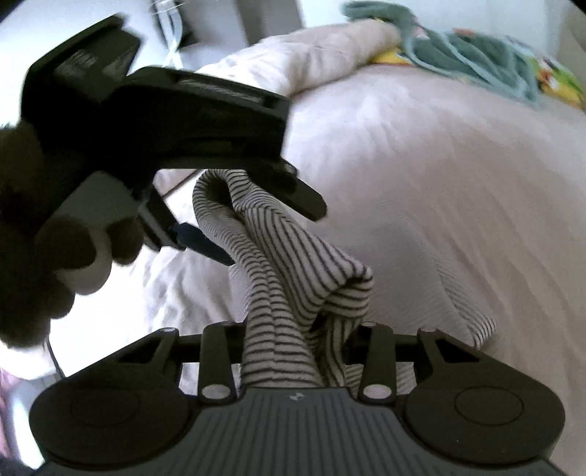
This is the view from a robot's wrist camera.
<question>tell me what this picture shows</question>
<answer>a black gripper is holding up a piece of striped fabric over a pale surface that looks like a bed, with another black device reaching in from the left.</answer>
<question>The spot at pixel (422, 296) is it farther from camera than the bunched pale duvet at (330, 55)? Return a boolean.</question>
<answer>false</answer>
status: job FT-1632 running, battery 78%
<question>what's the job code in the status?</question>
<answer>the job code is FT-1632.</answer>
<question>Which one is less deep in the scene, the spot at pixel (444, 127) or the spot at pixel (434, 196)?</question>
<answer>the spot at pixel (434, 196)</answer>
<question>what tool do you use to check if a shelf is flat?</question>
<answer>a spirit level</answer>
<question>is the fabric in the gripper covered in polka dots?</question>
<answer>no, it has stripes</answer>
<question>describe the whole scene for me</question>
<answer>striped cloth is bunched up in the jaws of a black gripper at the bottom, while a second black device comes in from the left. behind it is a pale, wrinkled surface like a bed, with more grey fabric lying on it. at the back there's a bunched pale cover and some teal cloth next to something yellow.</answer>
